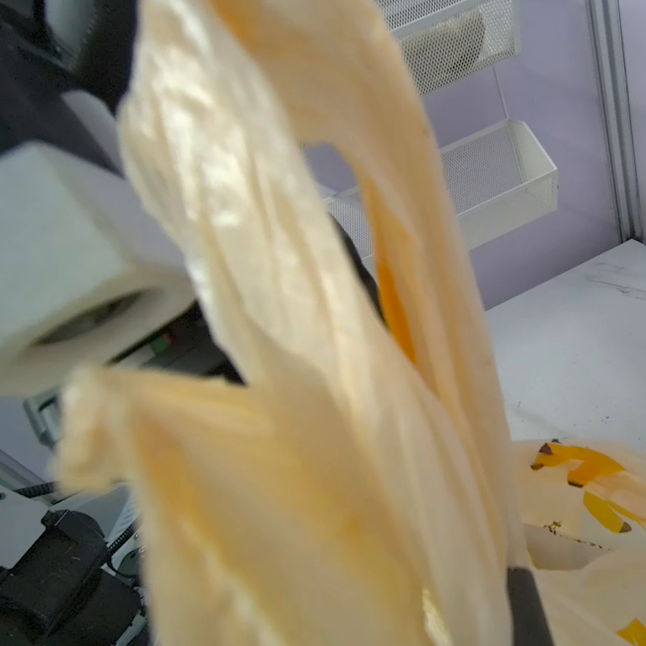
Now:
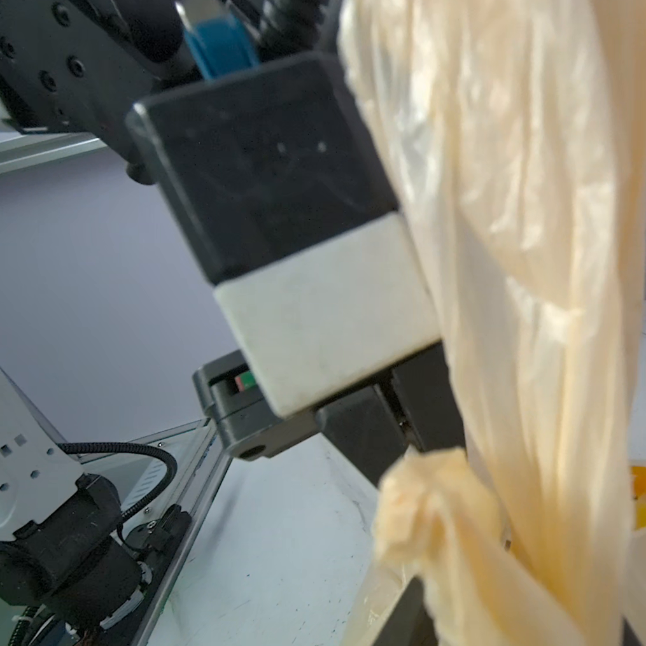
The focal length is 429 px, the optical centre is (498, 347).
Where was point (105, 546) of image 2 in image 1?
[96, 578]
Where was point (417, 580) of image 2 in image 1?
moved
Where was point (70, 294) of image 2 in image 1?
hidden
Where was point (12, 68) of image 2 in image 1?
out of view
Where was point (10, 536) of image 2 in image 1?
out of view
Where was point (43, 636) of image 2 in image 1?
out of view
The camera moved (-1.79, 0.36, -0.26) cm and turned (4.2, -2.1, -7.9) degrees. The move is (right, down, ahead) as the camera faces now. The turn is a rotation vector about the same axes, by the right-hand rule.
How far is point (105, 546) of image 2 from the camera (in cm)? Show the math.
In image 1: (96, 578)
Lens distortion: small, but non-square pixels can throw off triangulation
Depth ≈ 40.3 cm
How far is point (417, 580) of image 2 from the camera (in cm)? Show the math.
In image 1: it moved, so can't triangulate
Depth ≈ 8.5 cm
